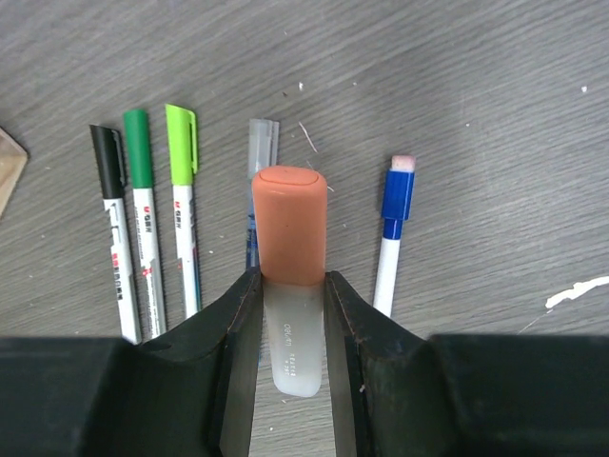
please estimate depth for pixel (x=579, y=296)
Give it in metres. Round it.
0.18 metres
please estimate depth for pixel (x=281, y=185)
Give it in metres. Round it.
0.11 metres
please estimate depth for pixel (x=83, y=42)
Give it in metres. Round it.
0.20 metres
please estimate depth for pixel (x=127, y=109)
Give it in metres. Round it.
0.21 metres
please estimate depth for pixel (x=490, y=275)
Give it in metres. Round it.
0.18 metres
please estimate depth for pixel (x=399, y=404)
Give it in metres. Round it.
0.05 metres
